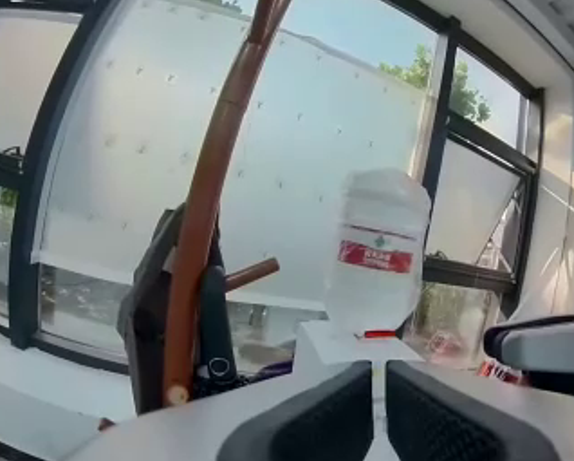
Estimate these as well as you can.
Q: Along the viewing direction, how far away is point x=156, y=297?
A: 0.32 metres from the camera.
Q: What's the extra depth of point x=278, y=123 beyond point x=150, y=384?
A: Close to 0.90 metres.
Q: depth of point x=259, y=93
A: Its depth is about 1.20 metres.
Q: What's the distance to point x=468, y=170 from the camera position?
A: The depth is 1.35 metres.
Q: Please verify whether the lens is less than 0.82 metres from point x=468, y=127.
A: no
Q: What's the distance from my viewpoint to point x=255, y=136?
A: 1.20 metres from the camera.
